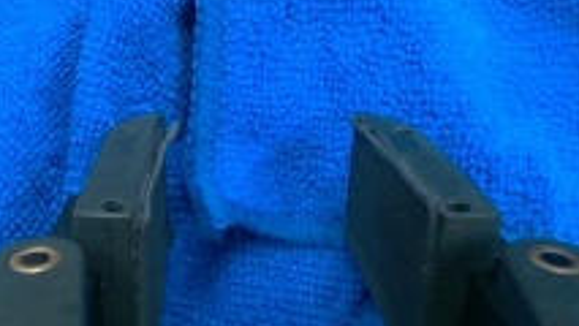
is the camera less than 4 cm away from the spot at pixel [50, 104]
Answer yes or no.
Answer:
No
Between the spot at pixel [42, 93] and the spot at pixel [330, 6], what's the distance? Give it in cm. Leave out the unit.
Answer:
5.4
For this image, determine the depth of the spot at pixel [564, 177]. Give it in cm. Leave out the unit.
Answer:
10.8
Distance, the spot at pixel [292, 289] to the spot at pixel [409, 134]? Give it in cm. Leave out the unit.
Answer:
2.9
